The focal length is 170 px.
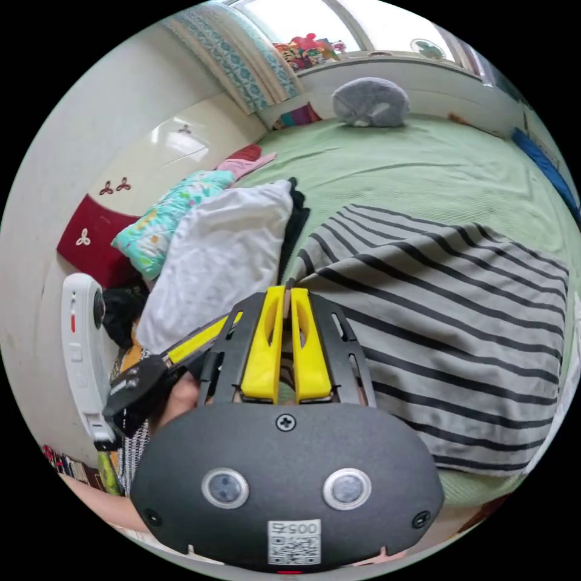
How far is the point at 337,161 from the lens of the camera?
0.42 meters

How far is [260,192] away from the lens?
0.745ft

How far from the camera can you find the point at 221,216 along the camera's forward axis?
0.25 meters

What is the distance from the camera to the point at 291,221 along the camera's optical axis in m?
0.30

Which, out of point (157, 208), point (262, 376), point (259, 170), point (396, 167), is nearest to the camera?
point (262, 376)

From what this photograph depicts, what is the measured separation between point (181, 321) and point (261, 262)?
0.537 ft

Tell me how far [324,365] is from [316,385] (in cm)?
1.0

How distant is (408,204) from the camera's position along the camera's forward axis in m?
0.26

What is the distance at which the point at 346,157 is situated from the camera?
41.9 centimetres

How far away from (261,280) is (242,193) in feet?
0.49

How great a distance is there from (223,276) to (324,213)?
9.60 inches

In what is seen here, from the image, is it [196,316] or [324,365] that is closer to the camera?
[324,365]

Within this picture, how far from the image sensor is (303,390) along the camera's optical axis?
0.06 meters

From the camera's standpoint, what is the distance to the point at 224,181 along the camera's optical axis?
20.99 inches

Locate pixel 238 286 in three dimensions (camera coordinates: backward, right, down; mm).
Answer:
(-235, -77, -11)

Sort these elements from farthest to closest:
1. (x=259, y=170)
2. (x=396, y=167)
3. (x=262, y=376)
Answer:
1. (x=259, y=170)
2. (x=396, y=167)
3. (x=262, y=376)

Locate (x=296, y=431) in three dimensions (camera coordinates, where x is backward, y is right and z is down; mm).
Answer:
(-42, 1, 43)

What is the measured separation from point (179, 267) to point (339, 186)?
15.55 inches

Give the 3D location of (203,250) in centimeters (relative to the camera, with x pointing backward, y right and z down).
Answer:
(-26.3, -15.2, -7.6)

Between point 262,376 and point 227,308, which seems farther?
point 227,308

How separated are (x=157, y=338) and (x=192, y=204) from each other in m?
0.43

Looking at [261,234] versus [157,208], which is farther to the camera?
[157,208]

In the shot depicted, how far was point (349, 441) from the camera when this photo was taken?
0.04m
